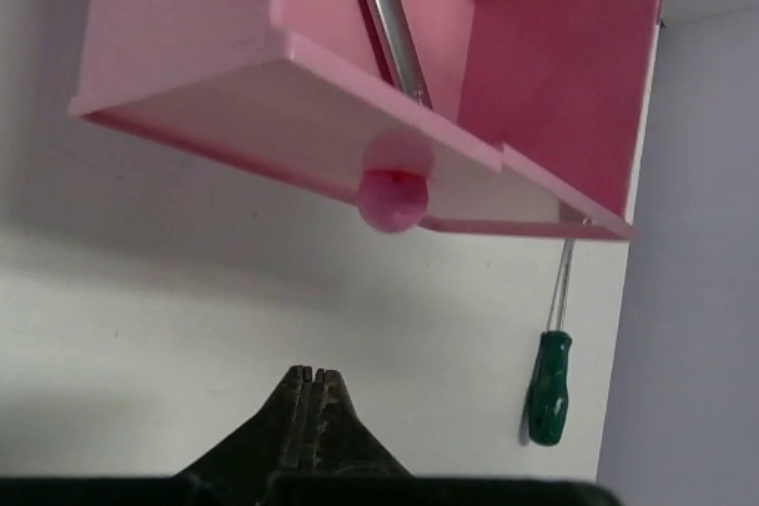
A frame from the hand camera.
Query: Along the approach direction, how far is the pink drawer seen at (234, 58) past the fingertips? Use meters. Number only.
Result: 0.005
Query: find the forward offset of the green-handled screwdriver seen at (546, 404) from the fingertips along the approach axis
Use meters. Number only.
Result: 0.169
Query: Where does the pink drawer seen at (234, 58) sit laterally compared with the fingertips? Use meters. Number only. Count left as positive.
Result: +0.010
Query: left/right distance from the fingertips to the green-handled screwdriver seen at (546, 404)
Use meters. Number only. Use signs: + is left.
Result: -0.180
